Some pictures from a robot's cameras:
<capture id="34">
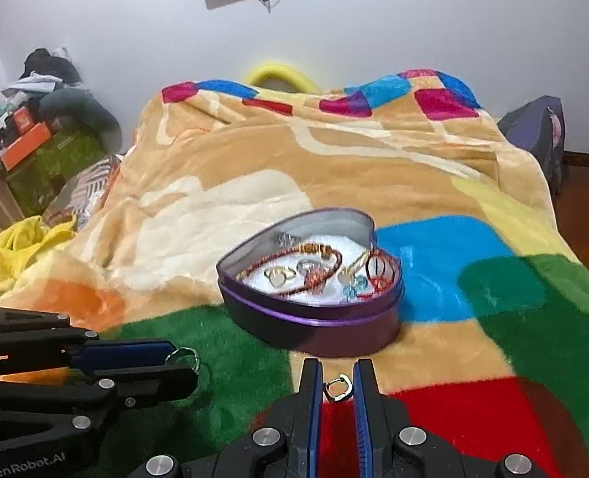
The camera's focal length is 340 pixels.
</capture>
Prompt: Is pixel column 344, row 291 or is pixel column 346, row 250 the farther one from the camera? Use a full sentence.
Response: Comparing pixel column 346, row 250 and pixel column 344, row 291, the more distant object is pixel column 346, row 250.

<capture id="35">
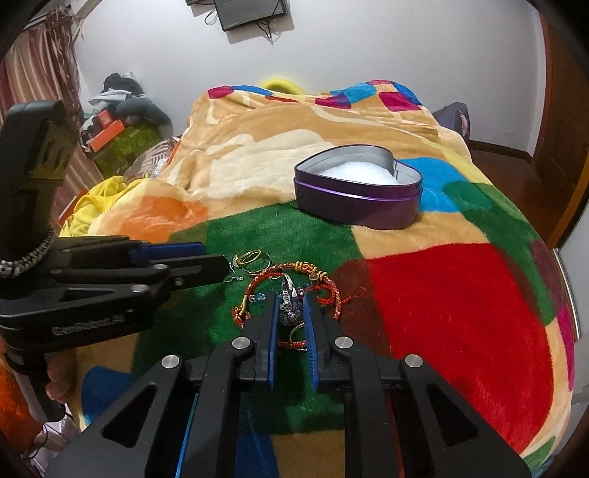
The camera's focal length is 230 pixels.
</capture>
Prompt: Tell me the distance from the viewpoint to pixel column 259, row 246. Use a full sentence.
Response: Seen from the camera, pixel column 259, row 246 lies at a depth of 6.7 in.

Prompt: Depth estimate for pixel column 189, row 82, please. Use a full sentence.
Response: The distance between the lens and pixel column 189, row 82 is 47.3 in.

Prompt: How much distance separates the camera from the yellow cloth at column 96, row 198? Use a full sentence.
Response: The yellow cloth at column 96, row 198 appears at a camera distance of 19.6 in.

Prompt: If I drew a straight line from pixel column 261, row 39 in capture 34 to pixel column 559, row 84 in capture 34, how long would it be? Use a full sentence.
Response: The distance from pixel column 261, row 39 in capture 34 to pixel column 559, row 84 in capture 34 is 51.3 in.

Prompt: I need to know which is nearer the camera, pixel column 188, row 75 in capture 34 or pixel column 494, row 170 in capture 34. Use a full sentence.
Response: Weighing pixel column 188, row 75 in capture 34 against pixel column 494, row 170 in capture 34 for camera distance, the nearer is pixel column 494, row 170 in capture 34.

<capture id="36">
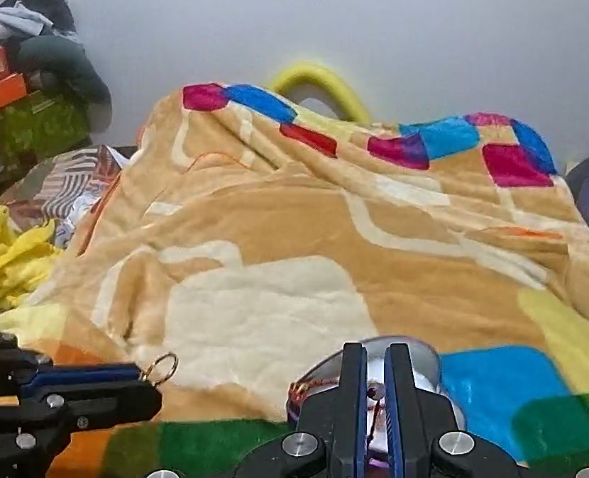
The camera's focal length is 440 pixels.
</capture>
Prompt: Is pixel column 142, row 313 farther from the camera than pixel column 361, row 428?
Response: Yes.

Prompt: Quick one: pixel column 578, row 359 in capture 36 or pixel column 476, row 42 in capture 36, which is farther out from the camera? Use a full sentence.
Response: From the camera's viewpoint, the farther of pixel column 476, row 42 in capture 36 and pixel column 578, row 359 in capture 36 is pixel column 476, row 42 in capture 36.

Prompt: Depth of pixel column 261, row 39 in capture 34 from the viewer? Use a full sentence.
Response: Seen from the camera, pixel column 261, row 39 in capture 34 lies at a depth of 50.1 in.

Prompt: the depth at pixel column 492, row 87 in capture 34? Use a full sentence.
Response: Pixel column 492, row 87 in capture 34 has a depth from the camera of 46.4 in.

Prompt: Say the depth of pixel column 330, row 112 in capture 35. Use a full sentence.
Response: The estimated depth of pixel column 330, row 112 in capture 35 from the camera is 13.3 in.

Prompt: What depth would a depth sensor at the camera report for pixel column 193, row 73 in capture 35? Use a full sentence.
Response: Pixel column 193, row 73 in capture 35 appears at a camera distance of 45.1 in.

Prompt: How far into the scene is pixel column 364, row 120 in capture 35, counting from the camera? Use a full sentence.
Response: The distance between the camera and pixel column 364, row 120 in capture 35 comes out to 12.6 in.

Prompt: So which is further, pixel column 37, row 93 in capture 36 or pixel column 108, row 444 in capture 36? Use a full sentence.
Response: Looking at pixel column 37, row 93 in capture 36 and pixel column 108, row 444 in capture 36, the one further back is pixel column 37, row 93 in capture 36.

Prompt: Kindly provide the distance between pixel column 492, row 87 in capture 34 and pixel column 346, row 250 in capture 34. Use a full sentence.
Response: Measured in 3D, the distance from pixel column 492, row 87 in capture 34 to pixel column 346, row 250 in capture 34 is 55.9 in.

